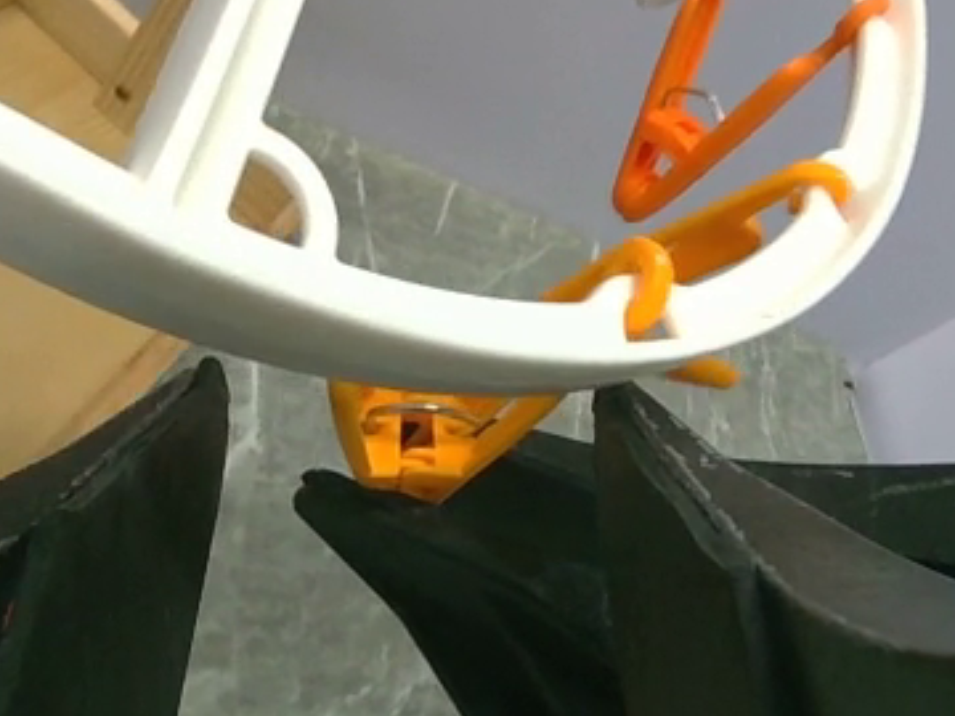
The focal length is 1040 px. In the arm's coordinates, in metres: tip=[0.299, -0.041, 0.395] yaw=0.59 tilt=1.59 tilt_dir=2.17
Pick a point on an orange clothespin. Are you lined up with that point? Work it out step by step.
Orange clothespin: at (669, 139)
Where the gripper would land, going straight down: (408, 395)
Error right in the image ≈ 0.066 m
Error up in the image ≈ 0.097 m
Image right, in the arm's axes = (cos(yaw), sin(yaw)) = (cos(0.59), sin(0.59)) = (0.831, 0.556)
Image up, in the arm's axes = (-sin(yaw), cos(yaw)) = (-0.556, 0.831)
Move = error right × image right + error up × image up = 0.066 × (0.831, 0.556) + 0.097 × (-0.556, 0.831) = (0.001, 0.117) m
New position = tip + move = (0.299, -0.041) + (0.001, 0.117) = (0.300, 0.076) m
Distance to move = √(0.001² + 0.117²) = 0.117 m
Lined up (within 0.02 m)? 0.117 ≥ 0.02, so no
